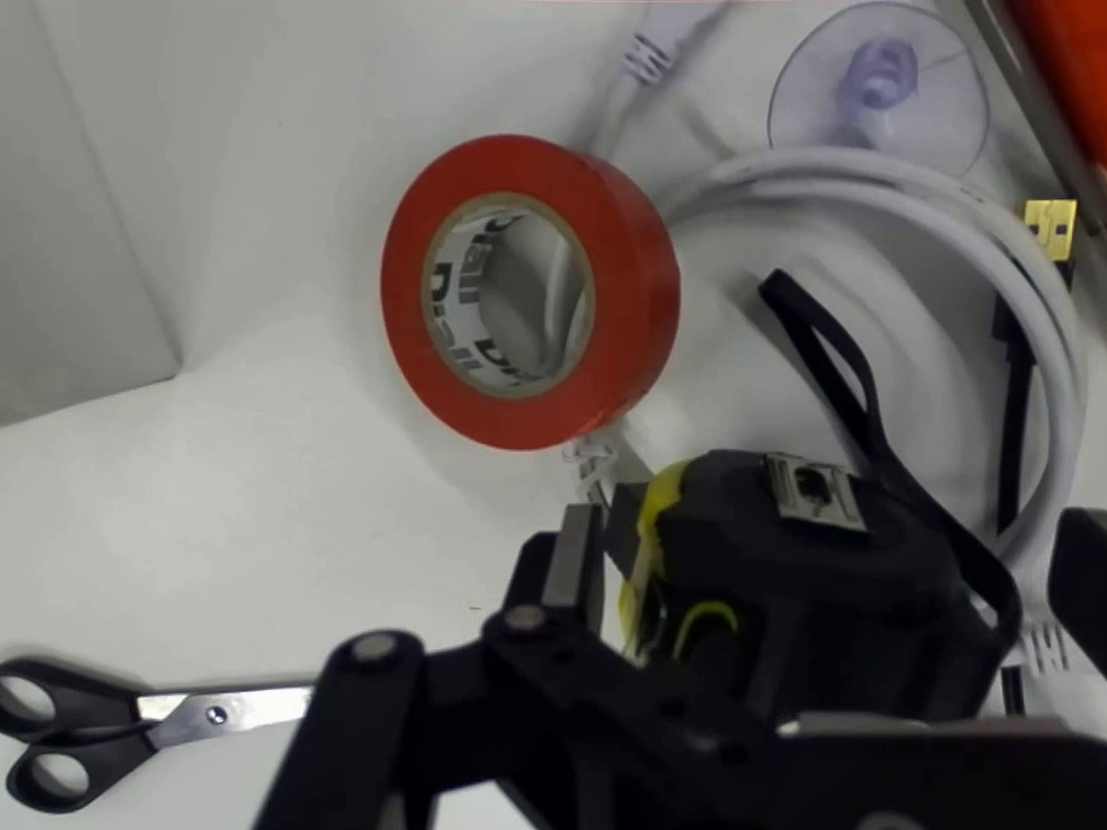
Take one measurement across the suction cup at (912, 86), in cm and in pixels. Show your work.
True span ≈ 4.4 cm
Edge pixels: (784, 66), (985, 98)
Span in the image = √((985 − 784)² + (98 − 66)²) = 204 px
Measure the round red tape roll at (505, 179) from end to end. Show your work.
True span ≈ 6.5 cm
Edge pixels: (479, 440), (575, 154)
Span in the image = √((575 − 479)² + (440 − 154)²) = 302 px
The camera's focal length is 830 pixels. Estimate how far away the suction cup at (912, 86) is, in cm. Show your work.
Distance from the camera = focal length × true span ÷ span in the image = 830 × 4.4 ÷ 204 = 17.9 cm
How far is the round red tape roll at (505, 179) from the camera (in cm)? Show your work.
Distance from the camera = focal length × true span ÷ span in the image = 830 × 6.5 ÷ 302 = 17.9 cm
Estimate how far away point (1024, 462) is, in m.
0.20
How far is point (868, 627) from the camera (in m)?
0.14
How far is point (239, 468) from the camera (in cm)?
22.4
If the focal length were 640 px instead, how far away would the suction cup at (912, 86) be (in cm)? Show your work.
Distance from the camera = focal length × true span ÷ span in the image = 640 × 4.4 ÷ 204 = 13.8 cm
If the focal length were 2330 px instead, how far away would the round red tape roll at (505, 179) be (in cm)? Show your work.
Distance from the camera = focal length × true span ÷ span in the image = 2330 × 6.5 ÷ 302 = 50.1 cm
